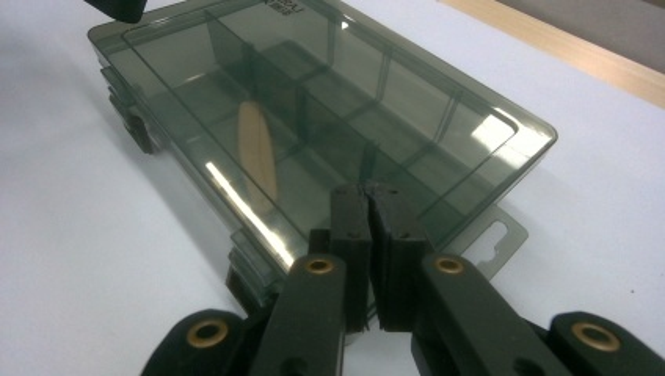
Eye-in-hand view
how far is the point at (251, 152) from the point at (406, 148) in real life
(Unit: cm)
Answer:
Estimated: 9.0 cm.
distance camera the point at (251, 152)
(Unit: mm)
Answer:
It's 191 mm away.
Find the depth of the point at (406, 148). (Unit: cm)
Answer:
Its depth is about 20.1 cm.
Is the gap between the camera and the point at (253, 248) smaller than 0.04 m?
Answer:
no
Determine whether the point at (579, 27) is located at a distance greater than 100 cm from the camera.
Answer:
yes
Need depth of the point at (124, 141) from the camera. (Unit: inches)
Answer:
That's 7.6 in.
